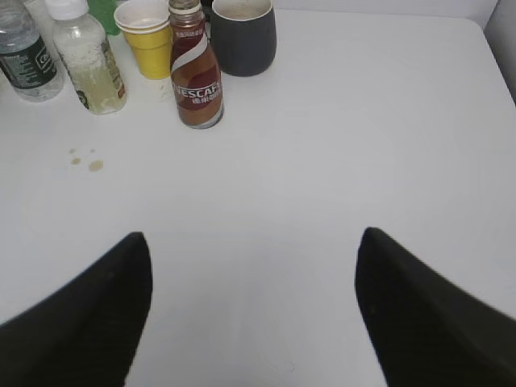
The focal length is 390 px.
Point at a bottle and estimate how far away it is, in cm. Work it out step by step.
Location: (196, 70)
Edge pixels: (171, 66), (217, 61)
Span in the image = √((217 - 171)² + (66 - 61)²) = 46 px
Real span ≈ 4.9 cm
Distance = focal length · real span / span in the image = 390 · 4.9 / 46 = 41.5 cm
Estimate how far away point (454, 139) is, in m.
0.461
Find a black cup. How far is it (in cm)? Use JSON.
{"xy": [244, 42], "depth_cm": 49.3}
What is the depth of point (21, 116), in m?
0.489
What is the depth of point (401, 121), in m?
0.480
